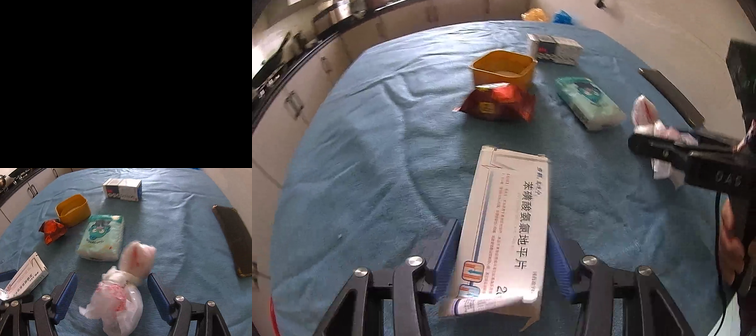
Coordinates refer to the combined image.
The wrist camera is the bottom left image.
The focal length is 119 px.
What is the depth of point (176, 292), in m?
0.113
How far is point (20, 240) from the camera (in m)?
0.240
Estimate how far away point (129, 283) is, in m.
0.105
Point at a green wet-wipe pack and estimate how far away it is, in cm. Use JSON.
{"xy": [102, 237], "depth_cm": 15.9}
